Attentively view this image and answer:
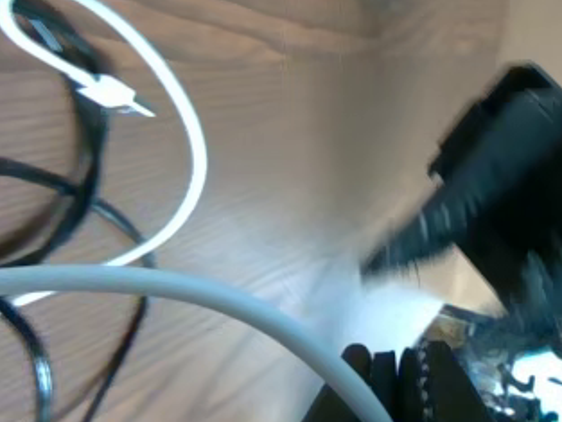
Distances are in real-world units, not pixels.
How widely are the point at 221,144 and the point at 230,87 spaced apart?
3.3 cm

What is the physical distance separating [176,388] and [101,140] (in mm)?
173

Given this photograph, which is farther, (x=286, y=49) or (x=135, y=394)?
(x=286, y=49)

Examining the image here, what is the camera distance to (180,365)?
0.371 m

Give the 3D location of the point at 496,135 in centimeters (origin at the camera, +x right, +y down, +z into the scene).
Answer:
(6.6, -2.3, 17.1)

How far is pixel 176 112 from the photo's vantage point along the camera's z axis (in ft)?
0.998

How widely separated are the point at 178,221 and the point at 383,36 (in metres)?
0.268

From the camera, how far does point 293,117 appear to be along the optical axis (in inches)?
15.84

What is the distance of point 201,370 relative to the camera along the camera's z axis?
0.392 meters

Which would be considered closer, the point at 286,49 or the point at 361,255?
the point at 286,49

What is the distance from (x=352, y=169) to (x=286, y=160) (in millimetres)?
119

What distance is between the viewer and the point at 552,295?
156 mm

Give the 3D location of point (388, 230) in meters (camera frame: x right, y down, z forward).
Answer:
(0.120, 0.022, 0.641)

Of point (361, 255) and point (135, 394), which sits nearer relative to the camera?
point (135, 394)

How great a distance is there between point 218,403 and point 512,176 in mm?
300

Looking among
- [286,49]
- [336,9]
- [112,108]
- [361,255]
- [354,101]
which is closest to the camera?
[112,108]

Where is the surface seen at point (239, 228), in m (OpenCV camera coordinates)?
(-0.024, 0.011, 0.385)

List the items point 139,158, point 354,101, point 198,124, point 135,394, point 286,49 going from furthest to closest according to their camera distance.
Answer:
point 354,101 > point 286,49 > point 135,394 > point 198,124 > point 139,158

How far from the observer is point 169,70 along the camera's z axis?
29.2 centimetres

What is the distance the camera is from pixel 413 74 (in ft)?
1.928

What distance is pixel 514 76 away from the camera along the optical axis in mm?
193

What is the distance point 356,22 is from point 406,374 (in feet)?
1.314

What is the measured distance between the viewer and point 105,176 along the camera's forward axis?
0.279 m
